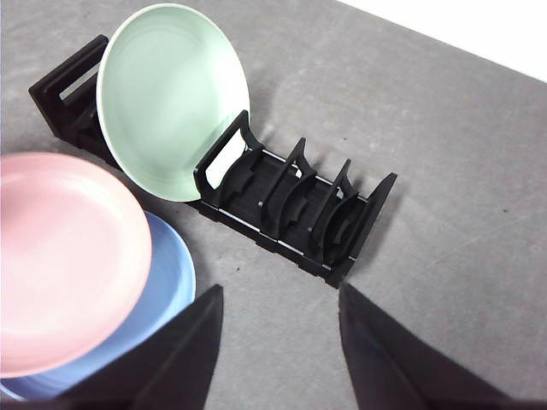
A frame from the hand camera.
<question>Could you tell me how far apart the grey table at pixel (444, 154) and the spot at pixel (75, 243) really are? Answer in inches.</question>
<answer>18.6</answer>
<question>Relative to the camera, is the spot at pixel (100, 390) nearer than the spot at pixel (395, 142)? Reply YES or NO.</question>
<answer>YES.</answer>
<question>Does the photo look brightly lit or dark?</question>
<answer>Brightly lit</answer>
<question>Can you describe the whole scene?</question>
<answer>A black slotted rack sits on a grey surface, with a pale green round dish resting in it. A pink dish overlaps a blue one at the left. Two dark gripper fingers reach in from the bottom edge.</answer>
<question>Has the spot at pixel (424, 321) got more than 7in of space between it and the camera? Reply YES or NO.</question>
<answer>YES.</answer>
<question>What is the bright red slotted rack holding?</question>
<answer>The rack is black, not red; it holds a pale green dish.</answer>
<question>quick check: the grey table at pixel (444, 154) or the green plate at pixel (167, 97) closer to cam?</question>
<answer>green plate</answer>
